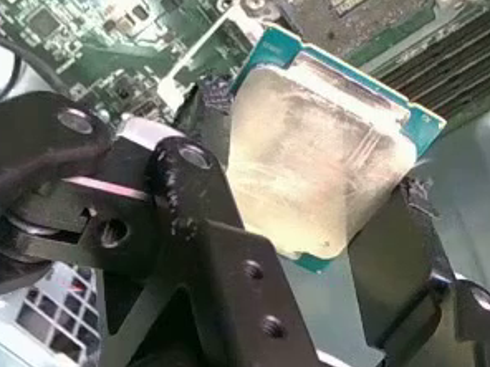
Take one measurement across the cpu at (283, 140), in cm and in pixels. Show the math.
Physical size ≈ 4.2 cm
Endpoints: (228, 109), (387, 199)
Apparent size = sqrt((387 - 228)^2 + (199 - 109)^2) = 183 px
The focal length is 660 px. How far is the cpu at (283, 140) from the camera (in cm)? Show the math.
Depth = focal length * physical size / apparent size = 660 * 4.2 / 183 = 15.1 cm
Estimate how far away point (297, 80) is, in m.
0.135
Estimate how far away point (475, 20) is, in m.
0.298
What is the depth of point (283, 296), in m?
0.086
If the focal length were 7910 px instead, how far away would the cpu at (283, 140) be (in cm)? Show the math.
Depth = focal length * physical size / apparent size = 7910 * 4.2 / 183 = 181.5 cm
